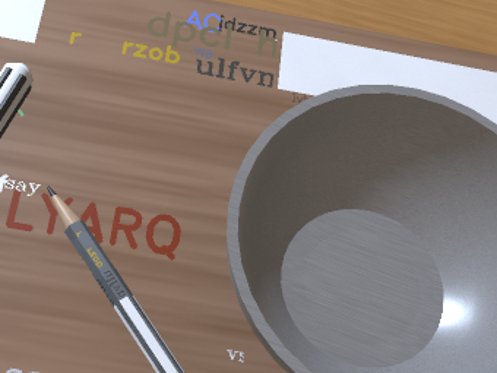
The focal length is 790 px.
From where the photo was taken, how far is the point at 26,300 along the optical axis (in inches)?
9.11

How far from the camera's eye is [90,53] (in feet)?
0.902

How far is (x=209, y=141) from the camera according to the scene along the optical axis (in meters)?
0.269

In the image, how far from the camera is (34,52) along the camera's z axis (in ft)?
0.888

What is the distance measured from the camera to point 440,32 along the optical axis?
31.2 centimetres

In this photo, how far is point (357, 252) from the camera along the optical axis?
257 millimetres

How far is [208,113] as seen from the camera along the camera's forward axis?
274 millimetres
